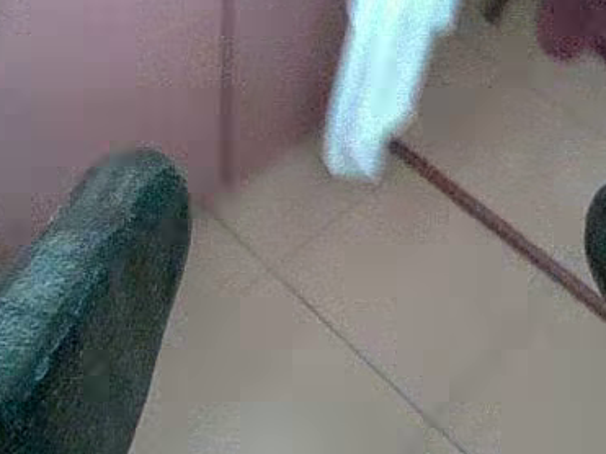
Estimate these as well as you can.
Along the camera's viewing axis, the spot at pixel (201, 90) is 762 millimetres out.
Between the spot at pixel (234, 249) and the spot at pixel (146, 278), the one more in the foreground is the spot at pixel (146, 278).
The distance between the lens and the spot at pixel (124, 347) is 79 millimetres.
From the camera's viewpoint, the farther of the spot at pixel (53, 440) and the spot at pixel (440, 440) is the spot at pixel (440, 440).
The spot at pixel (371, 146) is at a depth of 924 millimetres.
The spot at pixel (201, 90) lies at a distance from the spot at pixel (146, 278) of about 705 millimetres.
